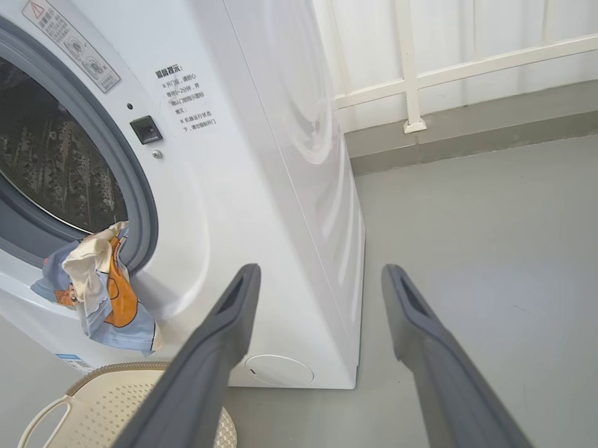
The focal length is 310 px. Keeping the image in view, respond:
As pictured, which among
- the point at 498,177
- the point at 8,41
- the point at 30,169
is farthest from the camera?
the point at 498,177

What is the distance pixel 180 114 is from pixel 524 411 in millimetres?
521

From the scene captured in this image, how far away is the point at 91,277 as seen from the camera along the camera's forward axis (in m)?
0.381

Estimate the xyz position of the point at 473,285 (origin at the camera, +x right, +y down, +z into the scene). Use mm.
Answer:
(325, 114, 544)

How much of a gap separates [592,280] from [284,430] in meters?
0.560

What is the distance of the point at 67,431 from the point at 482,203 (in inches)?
35.84

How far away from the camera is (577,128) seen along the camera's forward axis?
0.745 meters

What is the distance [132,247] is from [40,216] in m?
0.228

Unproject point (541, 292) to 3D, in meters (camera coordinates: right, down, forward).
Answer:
(0.412, 0.117, 0.485)

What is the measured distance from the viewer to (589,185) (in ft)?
2.036

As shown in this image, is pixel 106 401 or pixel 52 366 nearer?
pixel 106 401

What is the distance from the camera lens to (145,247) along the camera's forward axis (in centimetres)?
35.9

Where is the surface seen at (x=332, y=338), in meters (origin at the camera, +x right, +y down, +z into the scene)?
(0.043, 0.142, 0.373)

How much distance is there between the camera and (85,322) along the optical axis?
38.7 centimetres

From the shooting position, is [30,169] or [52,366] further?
[52,366]

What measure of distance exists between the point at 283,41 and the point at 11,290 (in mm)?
530

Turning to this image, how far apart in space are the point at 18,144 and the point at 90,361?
38.7 cm

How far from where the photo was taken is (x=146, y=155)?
0.280 m

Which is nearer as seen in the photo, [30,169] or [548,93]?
[30,169]

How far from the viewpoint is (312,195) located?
0.356 m

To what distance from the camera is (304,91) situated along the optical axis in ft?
1.221

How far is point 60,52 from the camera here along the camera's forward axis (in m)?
0.235

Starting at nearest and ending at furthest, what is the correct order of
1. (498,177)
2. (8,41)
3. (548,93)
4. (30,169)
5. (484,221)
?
(8,41), (30,169), (484,221), (498,177), (548,93)
